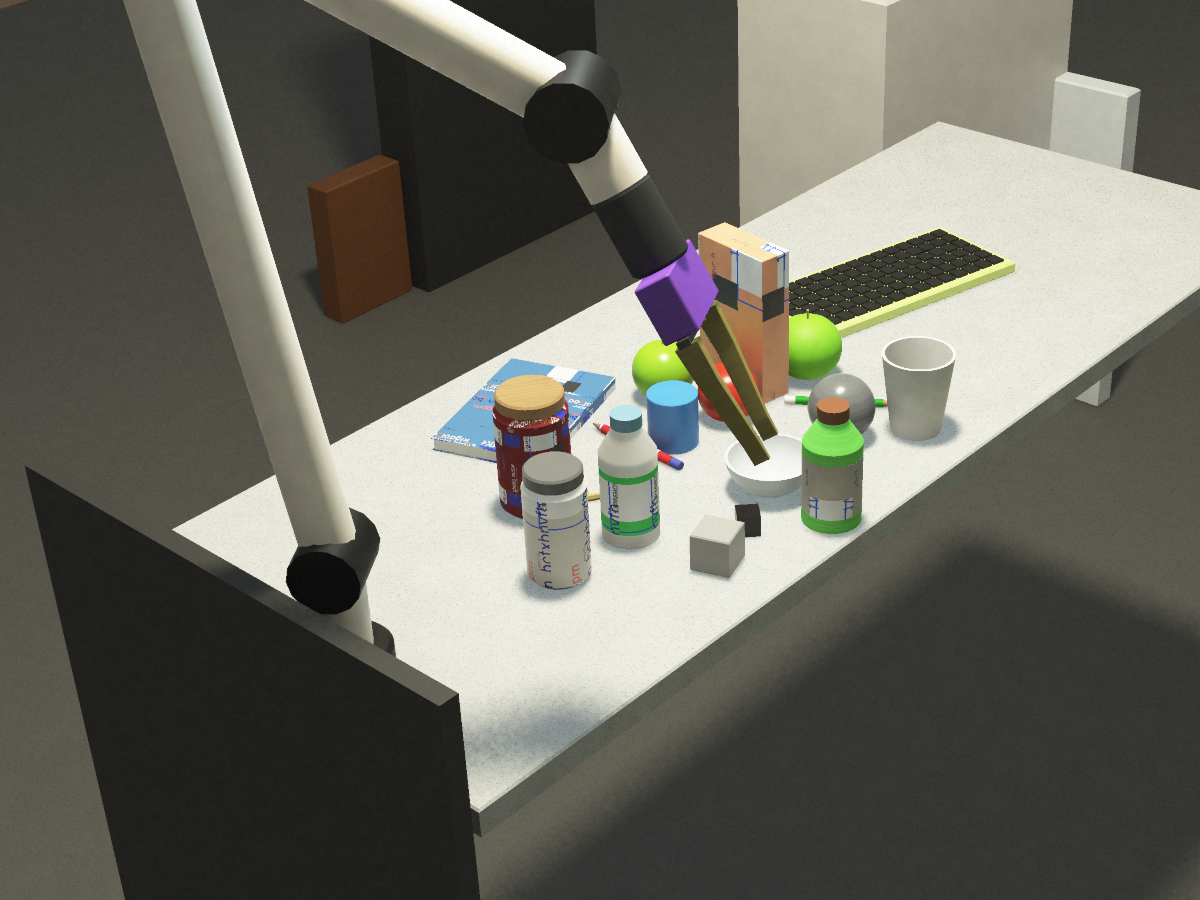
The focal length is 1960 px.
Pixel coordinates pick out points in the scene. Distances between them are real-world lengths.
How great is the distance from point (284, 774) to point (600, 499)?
0.396m

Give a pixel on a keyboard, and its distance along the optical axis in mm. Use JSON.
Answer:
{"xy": [895, 280], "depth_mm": 2276}

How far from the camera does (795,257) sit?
237.9 centimetres

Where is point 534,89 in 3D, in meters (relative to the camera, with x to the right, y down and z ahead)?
(-0.048, -0.262, 1.429)

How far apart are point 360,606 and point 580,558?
9.12 inches

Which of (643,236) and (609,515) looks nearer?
(643,236)

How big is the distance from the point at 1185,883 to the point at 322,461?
1622 mm

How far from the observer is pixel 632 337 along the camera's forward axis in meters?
2.221

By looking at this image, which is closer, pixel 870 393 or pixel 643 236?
pixel 643 236

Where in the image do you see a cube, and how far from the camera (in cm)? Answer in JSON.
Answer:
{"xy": [749, 518], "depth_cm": 185.3}

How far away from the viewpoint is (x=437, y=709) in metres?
1.457

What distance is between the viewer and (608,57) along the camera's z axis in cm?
560.2

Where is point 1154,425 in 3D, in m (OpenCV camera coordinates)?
(1.054, -0.047, 3.732)

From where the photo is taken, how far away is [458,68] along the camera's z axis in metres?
1.419

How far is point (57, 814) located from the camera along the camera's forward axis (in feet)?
9.584

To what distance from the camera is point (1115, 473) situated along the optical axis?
3593 millimetres

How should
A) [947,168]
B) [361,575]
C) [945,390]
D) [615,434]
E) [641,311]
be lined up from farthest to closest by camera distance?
[947,168], [641,311], [945,390], [615,434], [361,575]

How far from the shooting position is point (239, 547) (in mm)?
1889

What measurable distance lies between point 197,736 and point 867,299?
92.3 centimetres
